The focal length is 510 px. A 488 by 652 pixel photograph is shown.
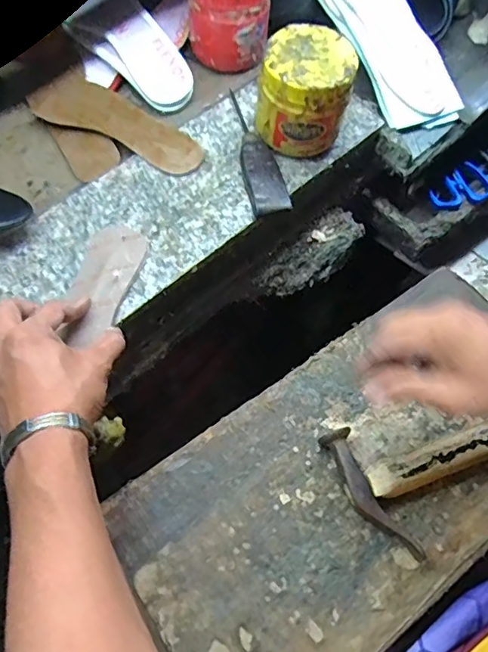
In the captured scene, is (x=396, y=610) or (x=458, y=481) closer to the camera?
(x=396, y=610)

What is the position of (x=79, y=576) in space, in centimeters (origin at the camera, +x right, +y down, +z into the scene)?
(-9.1, 13.9, 28.6)

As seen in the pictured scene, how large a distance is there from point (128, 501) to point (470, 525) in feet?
1.06

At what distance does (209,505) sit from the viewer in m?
0.48

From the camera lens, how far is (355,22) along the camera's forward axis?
2.044ft

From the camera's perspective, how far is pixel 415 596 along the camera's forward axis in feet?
1.48

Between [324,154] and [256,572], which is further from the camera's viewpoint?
[324,154]

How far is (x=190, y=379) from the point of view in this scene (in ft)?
3.30

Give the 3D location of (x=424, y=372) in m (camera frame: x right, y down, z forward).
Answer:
(0.135, 0.035, 0.384)

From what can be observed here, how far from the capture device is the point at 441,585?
0.46 m

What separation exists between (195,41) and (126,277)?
13.31 inches

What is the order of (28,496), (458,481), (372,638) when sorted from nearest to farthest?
(28,496)
(372,638)
(458,481)

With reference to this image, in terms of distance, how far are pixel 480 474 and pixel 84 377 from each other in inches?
15.37

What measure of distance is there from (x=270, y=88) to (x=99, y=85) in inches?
9.08

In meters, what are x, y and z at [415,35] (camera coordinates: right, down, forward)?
(0.208, -0.351, 0.621)

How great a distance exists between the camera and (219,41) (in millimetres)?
615

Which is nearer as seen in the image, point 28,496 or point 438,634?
point 28,496

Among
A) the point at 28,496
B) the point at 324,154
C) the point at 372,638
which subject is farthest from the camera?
the point at 324,154

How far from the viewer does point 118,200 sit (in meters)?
0.54

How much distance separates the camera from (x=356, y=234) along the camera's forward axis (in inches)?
25.05

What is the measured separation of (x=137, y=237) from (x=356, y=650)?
423mm

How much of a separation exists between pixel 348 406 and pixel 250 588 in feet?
0.65

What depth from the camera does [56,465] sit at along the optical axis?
13.07 inches
